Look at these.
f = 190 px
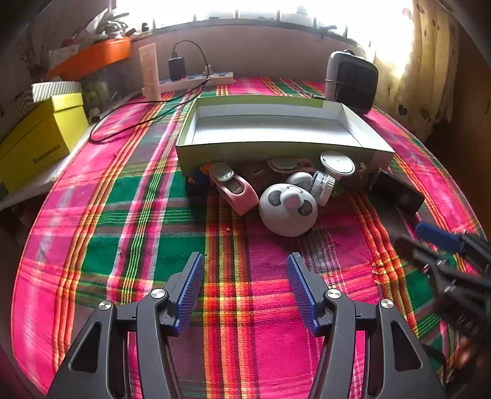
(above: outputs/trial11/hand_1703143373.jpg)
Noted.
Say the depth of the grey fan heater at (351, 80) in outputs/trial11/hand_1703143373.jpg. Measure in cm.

About 27.3 centimeters.

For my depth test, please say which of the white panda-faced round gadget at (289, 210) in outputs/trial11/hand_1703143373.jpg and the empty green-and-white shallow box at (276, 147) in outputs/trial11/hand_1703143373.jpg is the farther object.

The empty green-and-white shallow box.

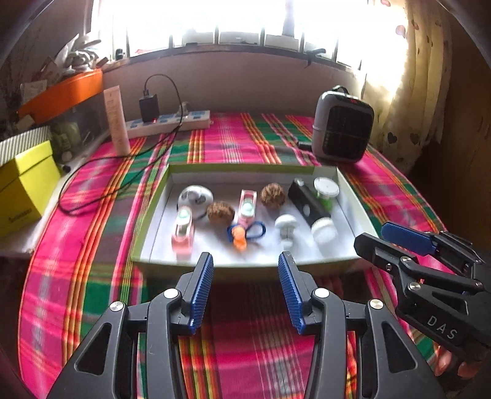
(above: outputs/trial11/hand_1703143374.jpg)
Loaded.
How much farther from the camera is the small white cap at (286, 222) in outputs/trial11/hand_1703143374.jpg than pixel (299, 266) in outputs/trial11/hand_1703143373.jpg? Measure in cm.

9.2 centimeters.

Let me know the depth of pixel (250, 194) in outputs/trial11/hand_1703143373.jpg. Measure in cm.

About 13.8 centimeters.

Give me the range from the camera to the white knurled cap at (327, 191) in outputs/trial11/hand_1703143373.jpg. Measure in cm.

About 14.0 centimeters.

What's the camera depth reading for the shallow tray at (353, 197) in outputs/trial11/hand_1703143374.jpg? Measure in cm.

About 21.2 centimeters.

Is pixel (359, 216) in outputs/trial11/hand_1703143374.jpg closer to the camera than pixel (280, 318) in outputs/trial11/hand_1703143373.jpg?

No.

